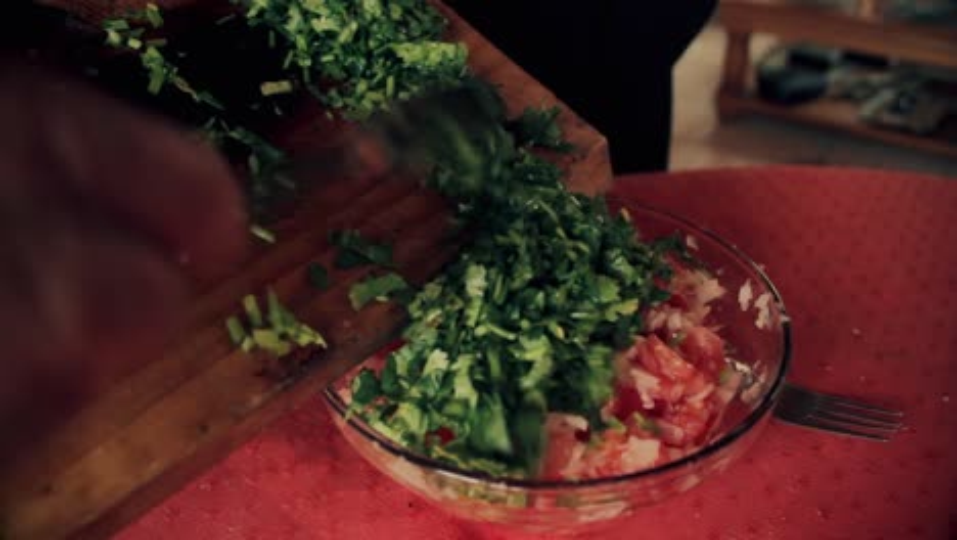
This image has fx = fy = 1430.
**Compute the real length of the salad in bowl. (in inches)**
7.5in

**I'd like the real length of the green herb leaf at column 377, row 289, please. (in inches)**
0.9in

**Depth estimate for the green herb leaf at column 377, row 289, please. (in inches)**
23.4in

